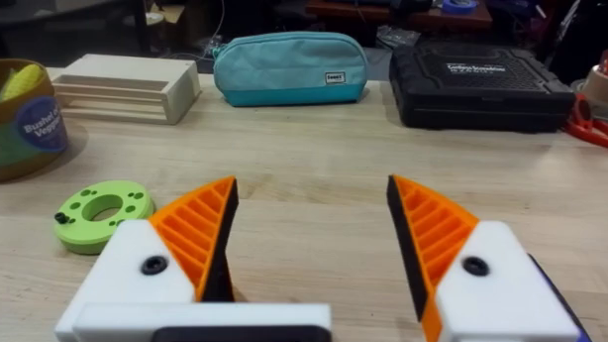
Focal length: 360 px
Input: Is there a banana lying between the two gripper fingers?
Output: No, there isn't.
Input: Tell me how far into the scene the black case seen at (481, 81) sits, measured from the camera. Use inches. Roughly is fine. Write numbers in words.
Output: twenty inches
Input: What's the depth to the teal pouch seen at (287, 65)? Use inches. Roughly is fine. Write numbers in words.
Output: twenty-one inches
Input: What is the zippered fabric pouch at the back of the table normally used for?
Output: It is normally used for holding pens, pencils and other small supplies.
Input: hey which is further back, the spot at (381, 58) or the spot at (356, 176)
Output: the spot at (381, 58)
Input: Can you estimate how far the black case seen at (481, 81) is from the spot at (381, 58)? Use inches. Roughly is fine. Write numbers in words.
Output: thirty-nine inches
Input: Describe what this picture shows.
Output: A gripper with orange and white fingers is open over a light wooden table holding a green ring-shaped part, a cream-coloured box, a teal pouch, a black case and a container on the left.
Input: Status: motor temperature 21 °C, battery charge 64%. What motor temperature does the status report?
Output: 21 °C
